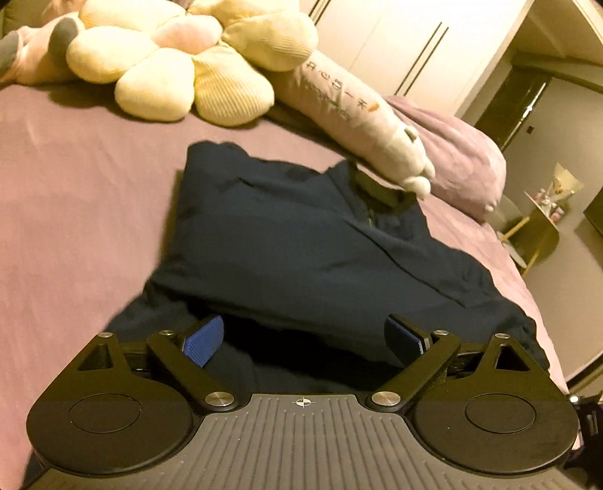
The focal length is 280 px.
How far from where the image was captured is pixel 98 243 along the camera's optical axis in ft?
0.638

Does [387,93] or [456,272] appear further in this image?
[387,93]

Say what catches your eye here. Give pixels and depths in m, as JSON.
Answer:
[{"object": "purple bed", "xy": [75, 207], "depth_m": 0.203}, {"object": "cream flower plush", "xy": [181, 64], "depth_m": 0.386}, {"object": "yellow side table", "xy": [539, 230], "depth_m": 1.677}, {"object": "dark navy garment", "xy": [302, 241], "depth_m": 0.212}, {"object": "long pink plush bolster", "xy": [358, 121], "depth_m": 0.548}, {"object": "purple pillow", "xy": [464, 162], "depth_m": 0.705}]

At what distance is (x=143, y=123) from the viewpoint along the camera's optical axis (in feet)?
1.172

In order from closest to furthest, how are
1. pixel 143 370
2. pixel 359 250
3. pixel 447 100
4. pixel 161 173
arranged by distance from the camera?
1. pixel 143 370
2. pixel 359 250
3. pixel 161 173
4. pixel 447 100

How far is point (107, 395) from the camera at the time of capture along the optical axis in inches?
2.06

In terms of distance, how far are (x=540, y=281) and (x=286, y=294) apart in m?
2.321

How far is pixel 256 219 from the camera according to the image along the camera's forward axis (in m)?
0.207

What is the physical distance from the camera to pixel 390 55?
1.561 meters

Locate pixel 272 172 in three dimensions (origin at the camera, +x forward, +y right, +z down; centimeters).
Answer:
(33.6, -4.0, -9.5)

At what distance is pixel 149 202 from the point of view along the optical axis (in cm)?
25.6

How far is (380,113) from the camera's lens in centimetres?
55.2

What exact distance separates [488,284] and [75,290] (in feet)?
1.852

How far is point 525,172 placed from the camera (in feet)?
6.695

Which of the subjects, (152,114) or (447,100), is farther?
(447,100)

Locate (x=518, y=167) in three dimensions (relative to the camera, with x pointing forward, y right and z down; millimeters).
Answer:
(2145, 2151, -828)

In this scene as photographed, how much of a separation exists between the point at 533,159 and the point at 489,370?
3021 mm

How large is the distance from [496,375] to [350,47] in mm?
2095
